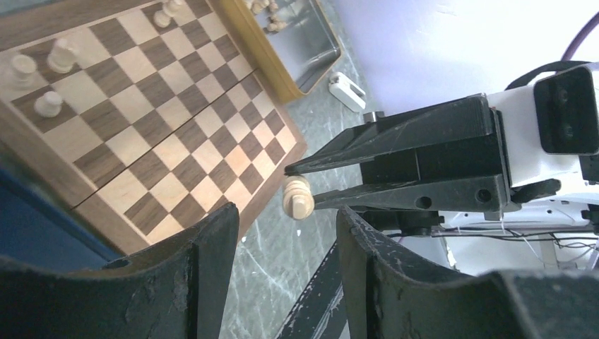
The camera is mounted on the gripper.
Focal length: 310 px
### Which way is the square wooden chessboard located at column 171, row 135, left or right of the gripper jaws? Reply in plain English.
Left.

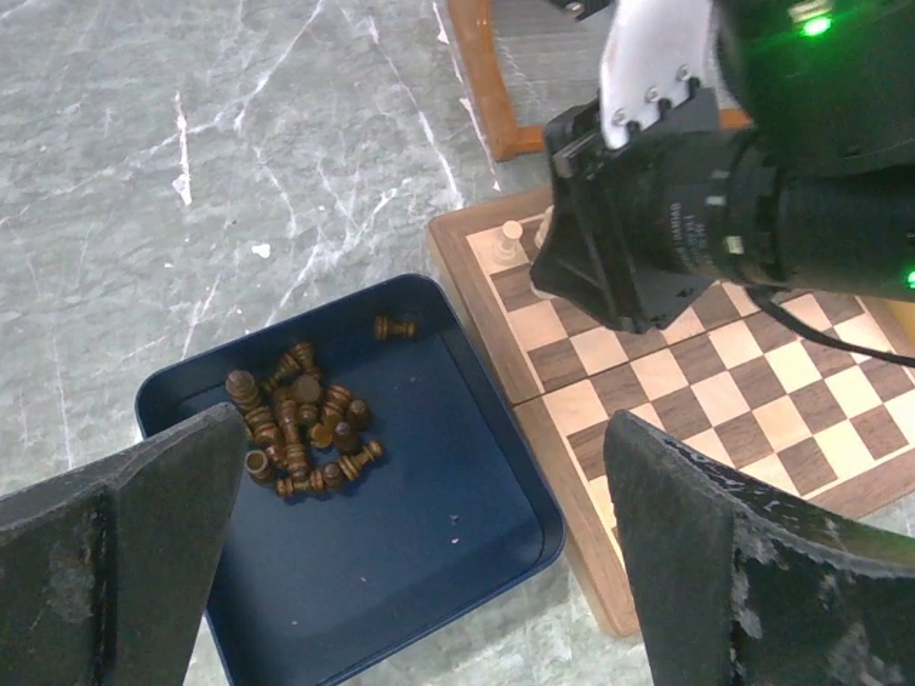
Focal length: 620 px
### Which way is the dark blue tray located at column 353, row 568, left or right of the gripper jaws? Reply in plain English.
Left.

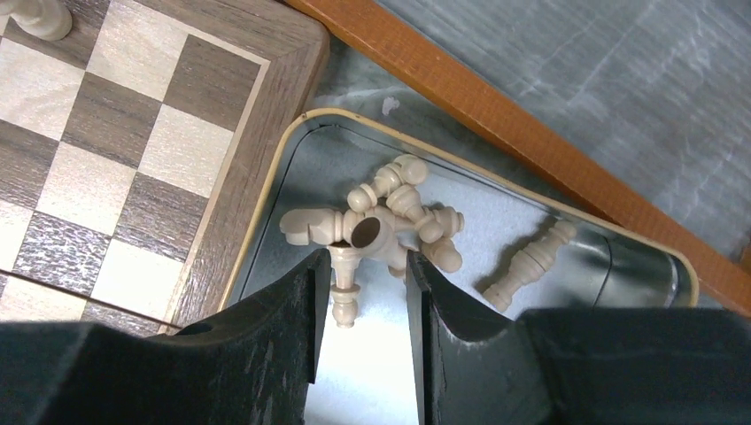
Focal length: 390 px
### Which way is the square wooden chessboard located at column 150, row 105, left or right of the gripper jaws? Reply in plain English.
Left.

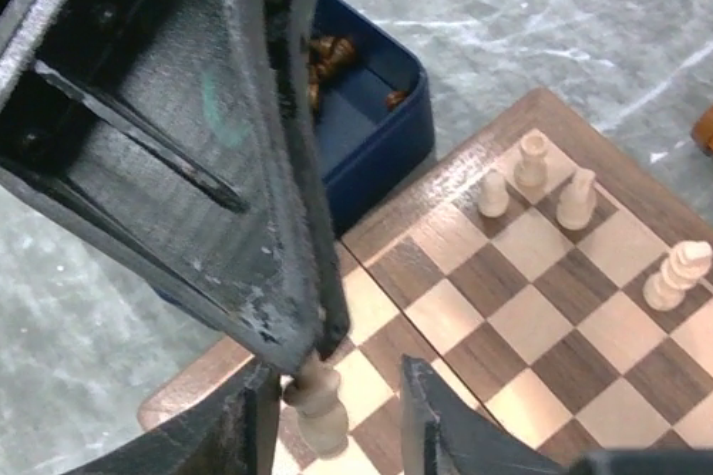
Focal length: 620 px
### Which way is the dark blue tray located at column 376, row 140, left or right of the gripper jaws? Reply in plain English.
Right.

